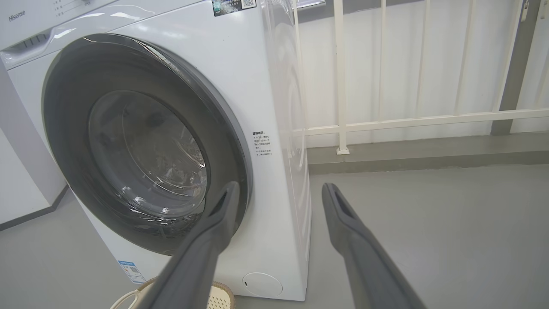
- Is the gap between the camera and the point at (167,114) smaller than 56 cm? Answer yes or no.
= Yes
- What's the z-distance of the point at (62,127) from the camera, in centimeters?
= 43.4
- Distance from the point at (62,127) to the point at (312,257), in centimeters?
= 75.2
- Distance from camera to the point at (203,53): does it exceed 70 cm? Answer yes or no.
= No
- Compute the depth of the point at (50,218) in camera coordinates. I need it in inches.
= 49.4
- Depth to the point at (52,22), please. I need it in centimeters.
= 37.0
